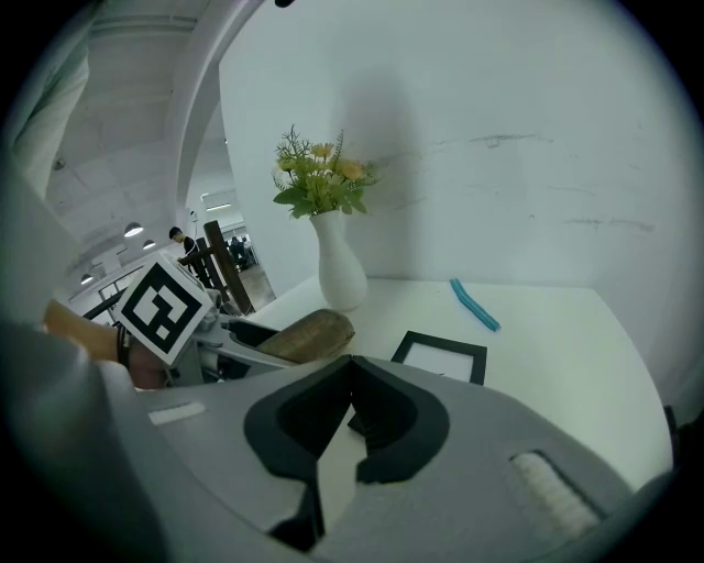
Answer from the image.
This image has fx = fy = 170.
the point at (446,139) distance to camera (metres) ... 0.226
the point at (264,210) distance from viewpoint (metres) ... 0.604
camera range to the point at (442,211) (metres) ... 0.292
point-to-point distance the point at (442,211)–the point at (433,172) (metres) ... 0.079
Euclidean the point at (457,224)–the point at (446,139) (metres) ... 0.164
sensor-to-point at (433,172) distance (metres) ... 0.267
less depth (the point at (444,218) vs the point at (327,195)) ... point at (327,195)
